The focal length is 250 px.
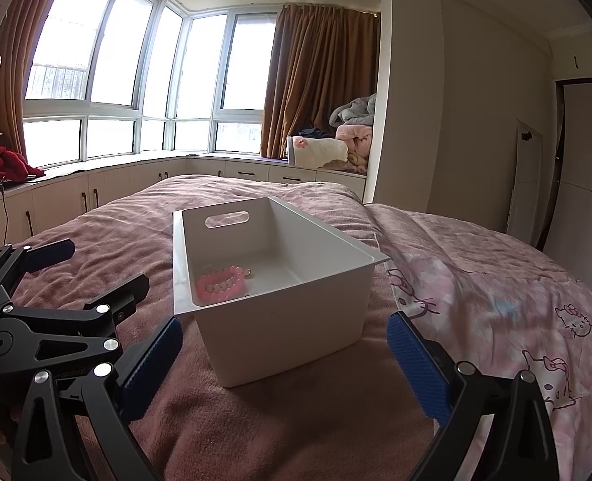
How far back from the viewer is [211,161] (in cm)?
189.7

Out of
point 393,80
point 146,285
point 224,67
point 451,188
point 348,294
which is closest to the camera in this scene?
point 146,285

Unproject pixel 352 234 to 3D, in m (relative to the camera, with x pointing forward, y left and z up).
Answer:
(0.486, -0.111, 0.012)

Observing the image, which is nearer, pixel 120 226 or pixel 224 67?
pixel 120 226

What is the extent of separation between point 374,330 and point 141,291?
0.231 metres

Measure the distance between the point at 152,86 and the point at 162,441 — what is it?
2.823m

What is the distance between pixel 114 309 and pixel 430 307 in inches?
12.88

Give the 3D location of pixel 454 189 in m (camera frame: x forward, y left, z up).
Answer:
(1.537, -1.138, 0.366)

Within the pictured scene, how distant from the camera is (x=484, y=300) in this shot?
356mm

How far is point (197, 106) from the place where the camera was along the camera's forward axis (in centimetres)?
232.1

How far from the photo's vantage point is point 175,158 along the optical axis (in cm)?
172.7

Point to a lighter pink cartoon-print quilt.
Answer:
[513,298]

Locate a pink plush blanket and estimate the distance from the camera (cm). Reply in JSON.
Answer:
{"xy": [286, 422], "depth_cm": 16.2}

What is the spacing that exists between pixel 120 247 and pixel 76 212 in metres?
0.852

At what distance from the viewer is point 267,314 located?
182 mm

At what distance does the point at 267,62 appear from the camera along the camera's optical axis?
6.851 feet

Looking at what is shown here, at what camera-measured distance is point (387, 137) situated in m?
1.393

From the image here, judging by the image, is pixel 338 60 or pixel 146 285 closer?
pixel 146 285

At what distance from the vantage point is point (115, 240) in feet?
1.404
